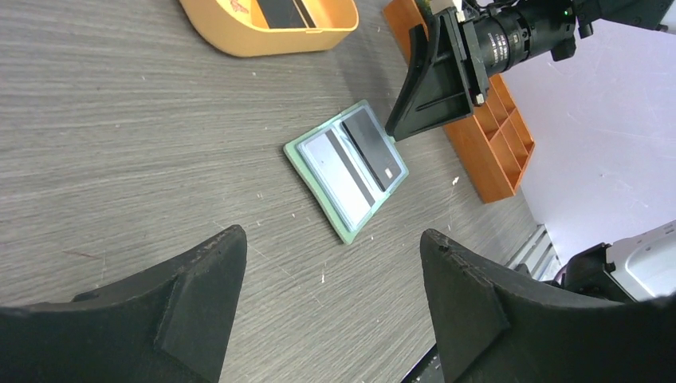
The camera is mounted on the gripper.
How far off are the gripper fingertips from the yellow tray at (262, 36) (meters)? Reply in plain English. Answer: 0.197 m from the fingertips.
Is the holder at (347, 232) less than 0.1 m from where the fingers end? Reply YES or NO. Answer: NO.
